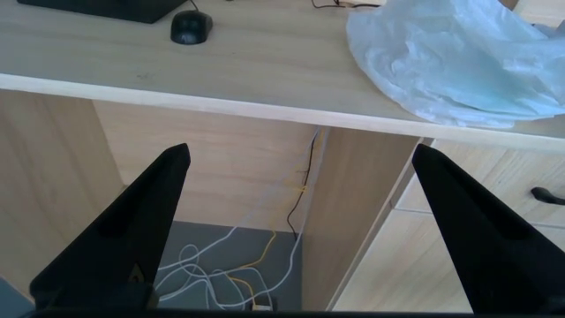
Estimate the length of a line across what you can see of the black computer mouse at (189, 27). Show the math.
True span ≈ 6.6 cm
Endpoints: (171, 27), (211, 27)
Span in pixels = 211 - 171 = 40 px
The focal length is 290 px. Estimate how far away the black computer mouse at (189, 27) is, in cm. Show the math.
Distance from the camera = focal length · true span / span in pixels = 290 · 6.6 / 40 = 47.9 cm
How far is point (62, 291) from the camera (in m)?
0.064
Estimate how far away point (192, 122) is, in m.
0.985
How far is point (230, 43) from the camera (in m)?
0.475
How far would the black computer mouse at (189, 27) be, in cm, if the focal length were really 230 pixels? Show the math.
Distance from the camera = focal length · true span / span in pixels = 230 · 6.6 / 40 = 38.0 cm
